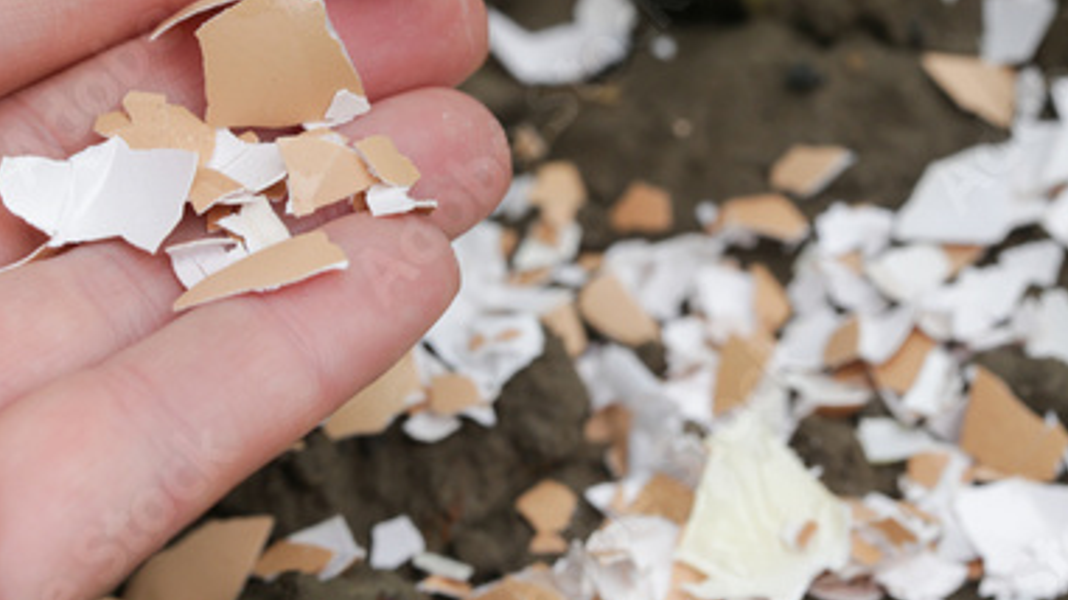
At its longest, the crushed eggshell at x=99, y=194 measures roughly 0.022 m.
For the crushed eggshell at x=99, y=194, the width is 0.011 m.
